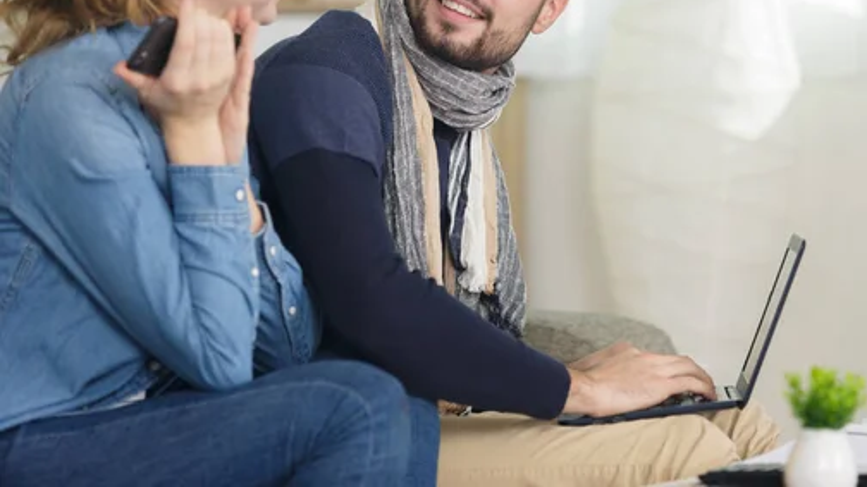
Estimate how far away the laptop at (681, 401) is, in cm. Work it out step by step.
Edges: (569, 426), (806, 241)
True span ≈ 33.9 cm
Span in pixels = √((806 - 569)² + (426 - 241)²) = 301 px
Focal length ≈ 3120 px
Depth = focal length × true span / span in pixels = 3120 × 33.9 / 301 = 351.4 cm
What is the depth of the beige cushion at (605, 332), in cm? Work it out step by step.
Edges: (522, 337), (675, 347)
True span ≈ 21.7 cm
Span in pixels = √((675 - 522)² + (347 - 337)²) = 153 px
Depth = focal length × true span / span in pixels = 3120 × 21.7 / 153 = 442.5 cm
